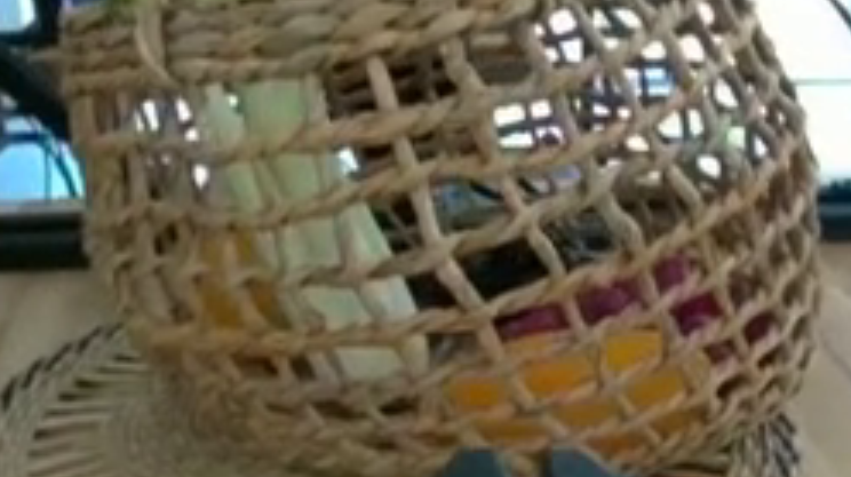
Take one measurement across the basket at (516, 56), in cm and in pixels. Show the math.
True size ≈ 22.9 cm
Opposite edges: (71, 103), (791, 88)
Size in pixels = sqrt((791 - 71)^2 + (103 - 88)^2) = 720 px
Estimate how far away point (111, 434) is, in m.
0.502
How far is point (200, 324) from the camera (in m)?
0.355
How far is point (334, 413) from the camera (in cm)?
36.1
